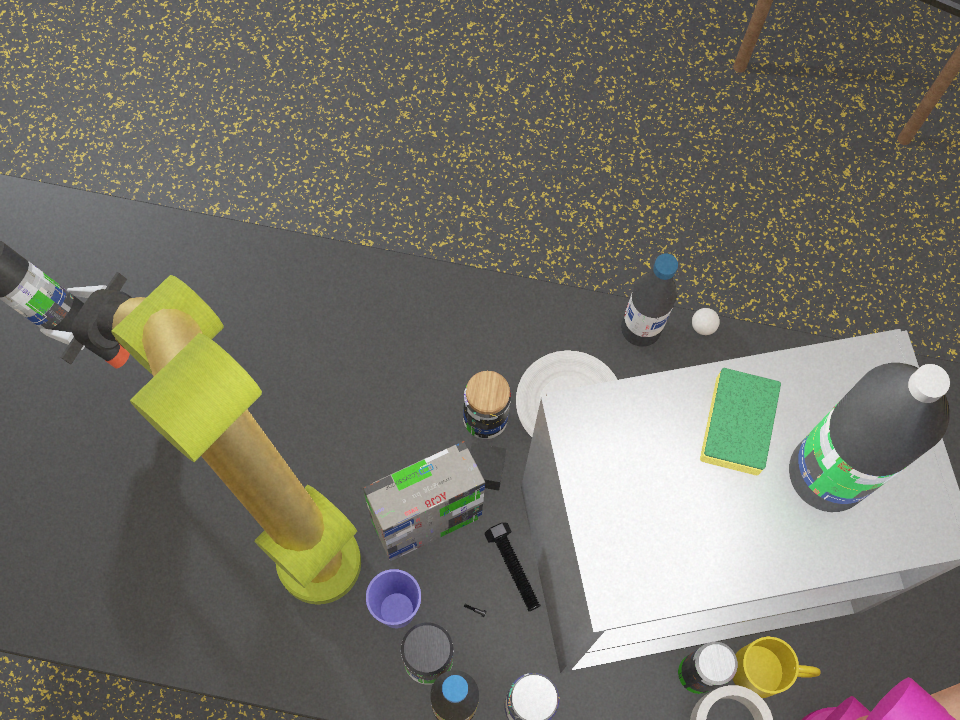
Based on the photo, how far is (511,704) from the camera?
1.565 meters

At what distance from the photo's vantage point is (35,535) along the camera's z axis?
1.753m

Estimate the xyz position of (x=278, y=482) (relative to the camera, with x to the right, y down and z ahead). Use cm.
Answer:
(-22.1, 13.4, 139.5)

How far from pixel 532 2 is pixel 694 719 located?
1699mm

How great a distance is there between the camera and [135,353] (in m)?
1.459

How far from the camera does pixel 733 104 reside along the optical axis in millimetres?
2720

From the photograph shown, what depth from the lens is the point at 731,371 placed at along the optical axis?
1379mm

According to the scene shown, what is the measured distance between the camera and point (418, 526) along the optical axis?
5.360 ft

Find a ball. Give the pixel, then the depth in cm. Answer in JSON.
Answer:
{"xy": [705, 321], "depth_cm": 184.1}

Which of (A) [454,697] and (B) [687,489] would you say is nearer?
(B) [687,489]

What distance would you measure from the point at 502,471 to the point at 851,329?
1077mm

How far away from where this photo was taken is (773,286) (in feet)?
8.466

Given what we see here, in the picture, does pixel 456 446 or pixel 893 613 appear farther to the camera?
pixel 893 613

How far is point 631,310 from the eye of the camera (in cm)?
178.3

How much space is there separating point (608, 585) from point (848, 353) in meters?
0.380

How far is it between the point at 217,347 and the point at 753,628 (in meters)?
0.878

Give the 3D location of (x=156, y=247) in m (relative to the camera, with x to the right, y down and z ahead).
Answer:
(-0.483, -0.168, 1.902)

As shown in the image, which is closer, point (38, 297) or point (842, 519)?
point (842, 519)
